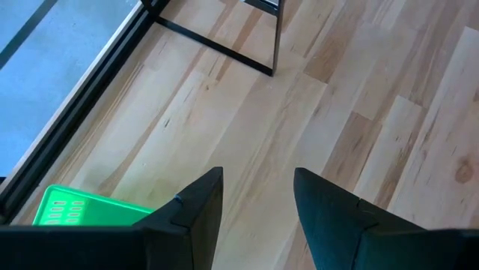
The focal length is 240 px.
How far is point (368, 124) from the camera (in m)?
0.318
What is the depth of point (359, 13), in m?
0.357
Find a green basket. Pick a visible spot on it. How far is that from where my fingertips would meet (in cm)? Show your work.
Where the fingertips would meet: at (263, 179), depth ≈ 11.0 cm
Green basket: at (72, 207), depth ≈ 29.2 cm
Forward = object depth − fingertip depth = 29.2 − 11.0 = 18.2 cm
Right of the fingertips ≈ -21.6 cm
Down from the fingertips ≈ 6.6 cm
Straight-line distance = √(forward² + right² + down²) = √(18.2² + (-21.6)² + 6.6²) = 29.0 cm
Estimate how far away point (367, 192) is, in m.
0.299
